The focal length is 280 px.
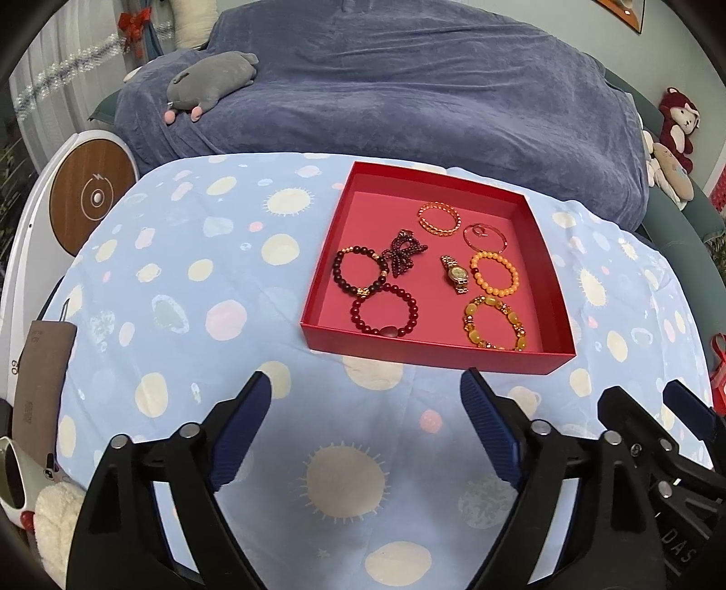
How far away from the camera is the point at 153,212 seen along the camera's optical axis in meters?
0.35

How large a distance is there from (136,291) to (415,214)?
375 mm

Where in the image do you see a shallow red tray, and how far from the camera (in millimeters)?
(436, 352), 212 millimeters

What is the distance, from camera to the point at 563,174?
72.0cm

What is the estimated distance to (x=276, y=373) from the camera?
0.745ft

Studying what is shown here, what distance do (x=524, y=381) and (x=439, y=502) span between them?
0.454 feet

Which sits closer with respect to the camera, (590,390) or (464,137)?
(590,390)

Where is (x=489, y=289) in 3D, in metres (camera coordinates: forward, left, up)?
(0.283, -0.137, 0.006)

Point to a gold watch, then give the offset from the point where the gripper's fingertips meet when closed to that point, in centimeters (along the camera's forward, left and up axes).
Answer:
(455, 273), offset (15.1, -9.6, 5.7)

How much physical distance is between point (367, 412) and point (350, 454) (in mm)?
38

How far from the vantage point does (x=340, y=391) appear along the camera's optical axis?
0.22 m

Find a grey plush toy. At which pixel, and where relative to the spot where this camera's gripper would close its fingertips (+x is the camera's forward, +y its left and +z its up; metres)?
[211,77], offset (0.556, 0.567, 0.845)

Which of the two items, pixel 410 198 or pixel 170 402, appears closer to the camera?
pixel 170 402

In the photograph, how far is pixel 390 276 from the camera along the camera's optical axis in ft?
0.96

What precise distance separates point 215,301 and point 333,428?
175 millimetres

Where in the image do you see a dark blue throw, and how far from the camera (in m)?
(386,86), 0.836 m

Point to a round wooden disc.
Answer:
(91, 198)

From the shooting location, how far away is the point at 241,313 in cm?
25.8

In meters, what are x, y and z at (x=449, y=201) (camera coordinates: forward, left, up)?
(0.360, -0.119, 0.130)

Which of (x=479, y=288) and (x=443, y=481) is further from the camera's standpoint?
(x=479, y=288)

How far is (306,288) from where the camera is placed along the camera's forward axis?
0.914 ft

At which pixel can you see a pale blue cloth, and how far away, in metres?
[191, 291], 0.270 metres

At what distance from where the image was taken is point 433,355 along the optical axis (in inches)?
8.52
